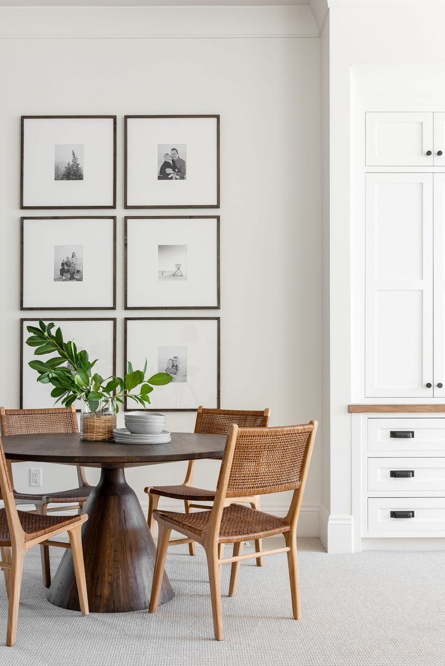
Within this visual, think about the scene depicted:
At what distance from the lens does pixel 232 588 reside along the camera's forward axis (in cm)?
274

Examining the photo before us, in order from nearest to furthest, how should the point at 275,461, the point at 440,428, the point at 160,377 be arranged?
the point at 275,461 → the point at 160,377 → the point at 440,428

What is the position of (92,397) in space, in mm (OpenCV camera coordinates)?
(-564, 281, 2658)

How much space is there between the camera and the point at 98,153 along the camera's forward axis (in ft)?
12.8

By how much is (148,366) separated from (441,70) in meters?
2.53

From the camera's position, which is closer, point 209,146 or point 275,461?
point 275,461

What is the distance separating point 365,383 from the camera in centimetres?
364

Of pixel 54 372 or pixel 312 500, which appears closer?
pixel 54 372

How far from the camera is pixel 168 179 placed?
3920mm

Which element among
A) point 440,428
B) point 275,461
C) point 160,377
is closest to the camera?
point 275,461

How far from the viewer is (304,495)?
3900 millimetres

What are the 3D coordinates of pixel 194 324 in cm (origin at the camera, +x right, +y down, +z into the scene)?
(-18, -5, 390)

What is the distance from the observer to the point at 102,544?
260cm

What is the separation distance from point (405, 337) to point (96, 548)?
213cm

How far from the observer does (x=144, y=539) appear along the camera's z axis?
2674 millimetres

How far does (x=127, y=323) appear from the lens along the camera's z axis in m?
3.89

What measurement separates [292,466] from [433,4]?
2.89m

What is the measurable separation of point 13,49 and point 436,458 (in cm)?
364

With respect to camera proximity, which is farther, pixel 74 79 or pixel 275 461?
pixel 74 79

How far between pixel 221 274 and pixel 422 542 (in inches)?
79.3

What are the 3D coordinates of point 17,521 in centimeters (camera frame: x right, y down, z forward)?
(-73, 67, 220)

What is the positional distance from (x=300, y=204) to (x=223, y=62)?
105cm

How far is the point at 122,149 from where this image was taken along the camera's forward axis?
392 cm
